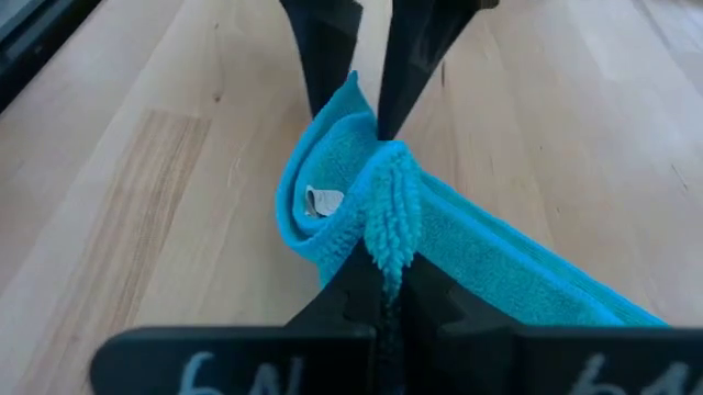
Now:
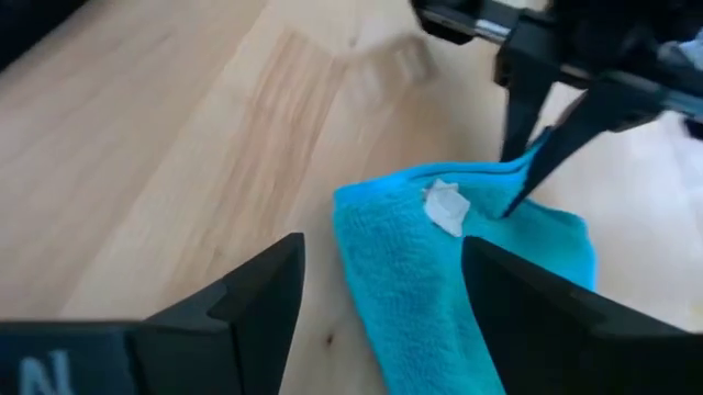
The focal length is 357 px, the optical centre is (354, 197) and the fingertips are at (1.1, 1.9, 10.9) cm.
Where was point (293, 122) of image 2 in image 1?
[153, 193]
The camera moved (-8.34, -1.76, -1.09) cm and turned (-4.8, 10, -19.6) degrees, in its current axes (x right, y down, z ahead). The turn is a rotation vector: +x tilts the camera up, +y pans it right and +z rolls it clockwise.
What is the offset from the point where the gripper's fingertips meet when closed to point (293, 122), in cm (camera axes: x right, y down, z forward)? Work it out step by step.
Match in image 1: (153, 193)
Lens distortion: small
With the camera's turn undone = (153, 193) rotated by (4.8, -10, 19.6) degrees = (80, 73)
Disparity in x = 80 - 293 = -213 px
Pixels from centre = 80 - 354 = -274 px
Depth = (focal length * move right - pixels from centre * move ahead) / disparity = (357 * (-8.34) - (-274) * (-1.09)) / (-213) = (-2977.38 - 298.66) / (-213) = -3276.04 / (-213) = 15.4 cm
Right of the camera = (x - centre x) * depth / focal length = (293 - 354) * 15.4 / 357 = -2.6 cm
Down from the camera = (y - centre y) * depth / focal length = (122 - 197) * 15.4 / 357 = -3.2 cm
From the fingertips = (right, down, depth) - fingertips = (-2.6, -3.2, 15.4) - (1.1, 1.9, 10.9) = (-3.7, -5.1, 4.5) cm
Between the fingers? no
